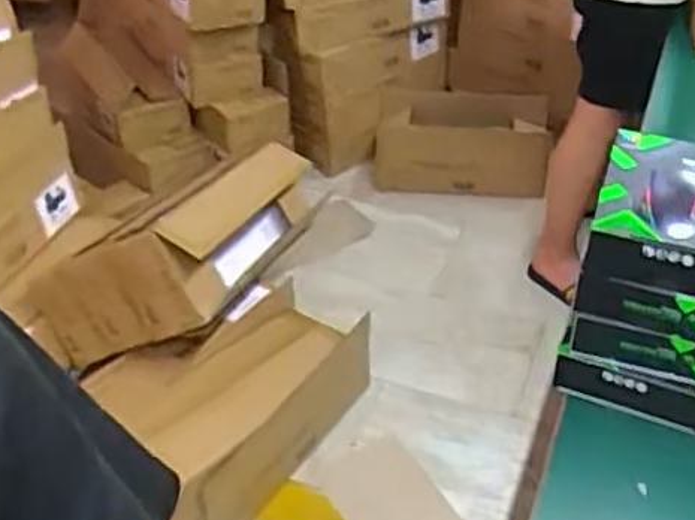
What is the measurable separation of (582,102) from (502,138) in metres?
0.317

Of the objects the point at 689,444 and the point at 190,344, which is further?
the point at 190,344

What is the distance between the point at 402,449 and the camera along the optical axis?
5.423 feet

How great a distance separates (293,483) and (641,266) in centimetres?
100.5

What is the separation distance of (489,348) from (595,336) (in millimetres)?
1011

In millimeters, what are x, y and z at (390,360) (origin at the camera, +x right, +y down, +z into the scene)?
(96, 212, 1818)

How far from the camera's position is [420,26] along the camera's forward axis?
221.3 cm

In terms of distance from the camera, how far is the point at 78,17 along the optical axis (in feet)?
8.287

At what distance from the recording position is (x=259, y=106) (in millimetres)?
2181

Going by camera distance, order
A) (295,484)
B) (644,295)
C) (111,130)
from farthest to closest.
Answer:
(111,130) → (295,484) → (644,295)

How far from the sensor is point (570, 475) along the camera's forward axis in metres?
0.796

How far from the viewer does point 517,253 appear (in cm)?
206.5

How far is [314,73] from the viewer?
84.47 inches

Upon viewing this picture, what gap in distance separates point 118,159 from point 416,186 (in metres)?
0.746

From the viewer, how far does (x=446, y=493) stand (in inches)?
64.49

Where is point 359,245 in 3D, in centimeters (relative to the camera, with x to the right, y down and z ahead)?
(3.3, -3.6, 209.5)

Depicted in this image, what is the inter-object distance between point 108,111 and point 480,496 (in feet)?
4.450

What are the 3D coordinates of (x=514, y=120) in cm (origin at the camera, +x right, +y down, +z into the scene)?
(45.6, -38.0, 224.6)

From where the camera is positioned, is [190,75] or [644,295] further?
[190,75]

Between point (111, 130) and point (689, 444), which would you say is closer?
point (689, 444)

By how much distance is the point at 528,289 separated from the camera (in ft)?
6.657

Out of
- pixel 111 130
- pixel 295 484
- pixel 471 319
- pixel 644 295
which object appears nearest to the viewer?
pixel 644 295

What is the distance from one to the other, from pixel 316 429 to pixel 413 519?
9.60 inches
